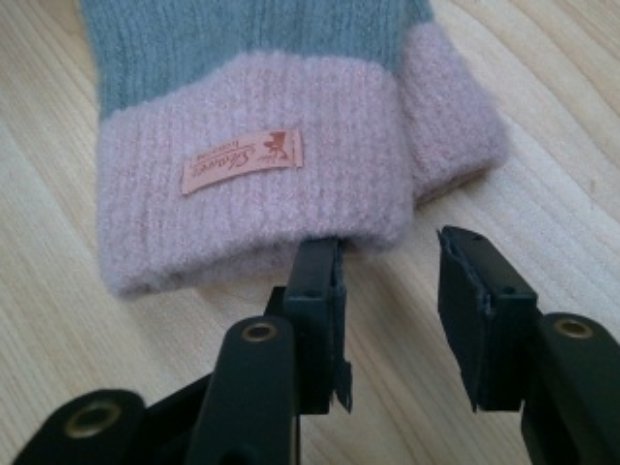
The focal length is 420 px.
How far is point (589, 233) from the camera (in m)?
0.13
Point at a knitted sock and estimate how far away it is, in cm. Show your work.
Pixel: (221, 70)
Edge pixels: (96, 148), (404, 138)
Apparent size = √((404 - 96)² + (148 - 138)²) = 308 px
True size ≈ 8.3 cm
Distance from the camera = focal length · true size / apparent size = 420 · 8.3 / 308 = 11.3 cm
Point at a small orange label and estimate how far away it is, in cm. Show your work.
Pixel: (270, 150)
Edge pixels: (184, 172), (300, 144)
Apparent size = √((300 - 184)² + (172 - 144)²) = 119 px
True size ≈ 3.0 cm
Distance from the camera = focal length · true size / apparent size = 420 · 3.0 / 119 = 10.6 cm
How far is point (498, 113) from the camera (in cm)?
14.0
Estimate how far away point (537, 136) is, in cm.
13.8
